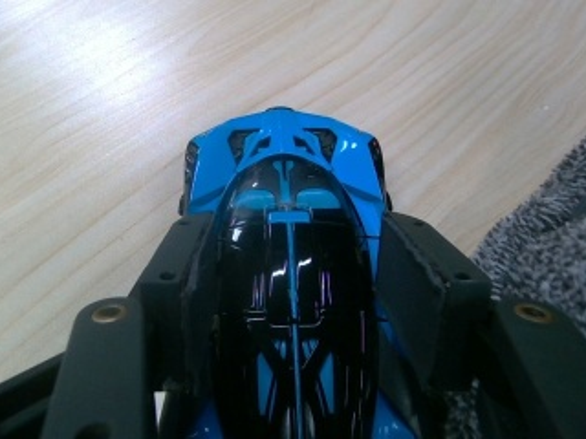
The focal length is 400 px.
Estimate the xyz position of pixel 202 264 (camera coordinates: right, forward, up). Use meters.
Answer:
(-0.018, 0.079, -0.009)

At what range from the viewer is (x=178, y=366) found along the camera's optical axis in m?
0.069

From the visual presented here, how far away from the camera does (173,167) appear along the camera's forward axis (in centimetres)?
15.8

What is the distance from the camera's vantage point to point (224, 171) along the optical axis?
11.9 cm

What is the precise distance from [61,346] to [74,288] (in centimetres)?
2.0

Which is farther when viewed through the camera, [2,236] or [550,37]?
[550,37]

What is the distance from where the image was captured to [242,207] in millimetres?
102

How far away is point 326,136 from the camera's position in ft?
0.439

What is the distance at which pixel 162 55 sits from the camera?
0.192 metres

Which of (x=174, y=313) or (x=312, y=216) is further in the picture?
(x=312, y=216)

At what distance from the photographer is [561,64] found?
0.204 meters

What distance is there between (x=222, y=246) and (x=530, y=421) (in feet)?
0.215

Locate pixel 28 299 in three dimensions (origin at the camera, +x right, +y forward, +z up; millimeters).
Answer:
(-90, 127, -27)

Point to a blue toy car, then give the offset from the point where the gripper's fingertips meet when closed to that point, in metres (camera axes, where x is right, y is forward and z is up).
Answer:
(288, 266), offset (-0.001, -0.026, -0.003)

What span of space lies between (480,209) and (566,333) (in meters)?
0.101

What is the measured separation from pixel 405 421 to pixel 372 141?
8.2cm

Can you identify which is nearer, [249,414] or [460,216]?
[249,414]

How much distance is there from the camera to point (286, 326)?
0.083 meters
